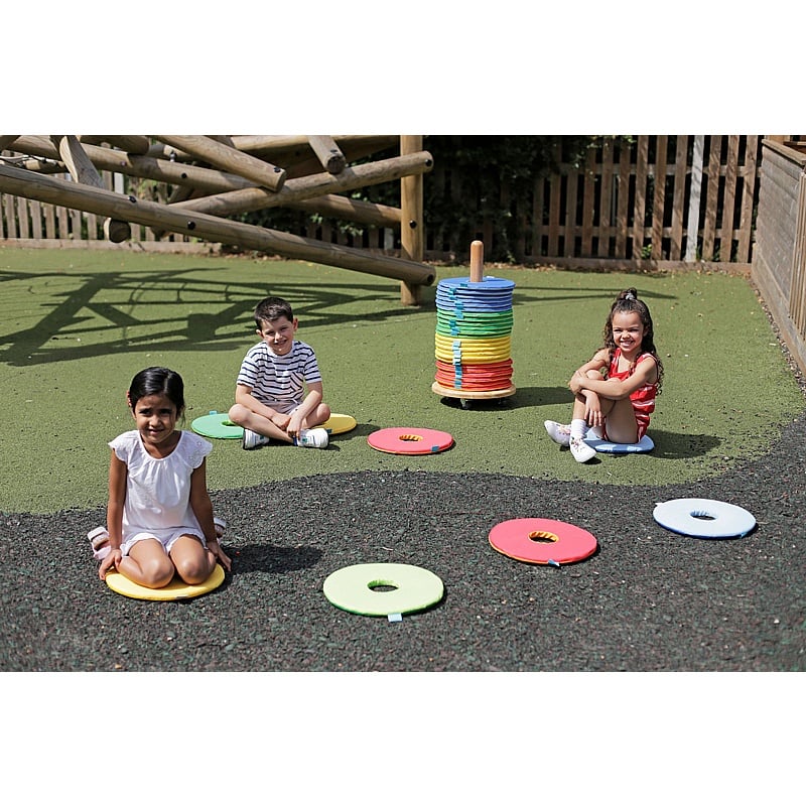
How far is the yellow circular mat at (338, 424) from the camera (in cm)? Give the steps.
Edge pixels: (319, 426), (356, 426)
Physical size ≈ 23.1 cm
Apparent size = 356 − 319 = 37 px
Focal length ≈ 1020 px
Depth = focal length × physical size / apparent size = 1020 × 23.1 / 37 = 636.8 cm
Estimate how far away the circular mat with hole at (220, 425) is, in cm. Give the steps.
Edge pixels: (190, 426), (243, 429)
Physical size ≈ 32.5 cm
Apparent size = √((243 − 190)² + (429 − 426)²) = 53 px
Depth = focal length × physical size / apparent size = 1020 × 32.5 / 53 = 625.5 cm
